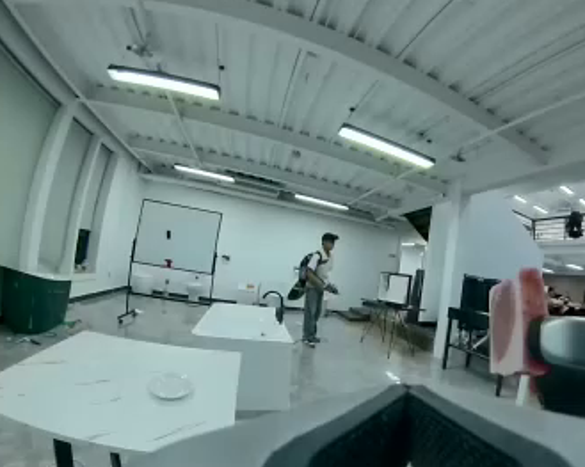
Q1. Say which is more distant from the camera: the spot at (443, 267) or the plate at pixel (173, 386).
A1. The spot at (443, 267) is the more distant one.

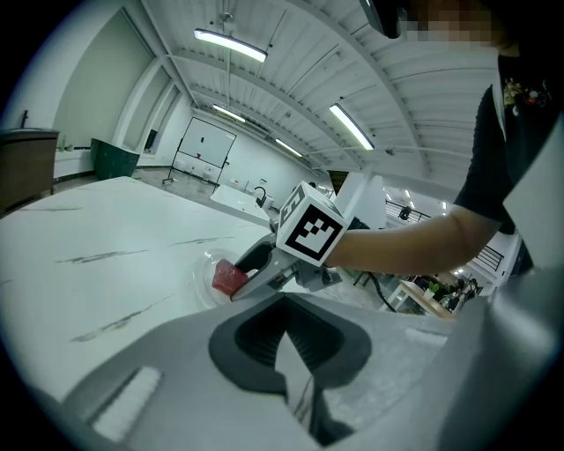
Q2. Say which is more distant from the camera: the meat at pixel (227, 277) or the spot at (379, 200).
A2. The spot at (379, 200) is the more distant one.

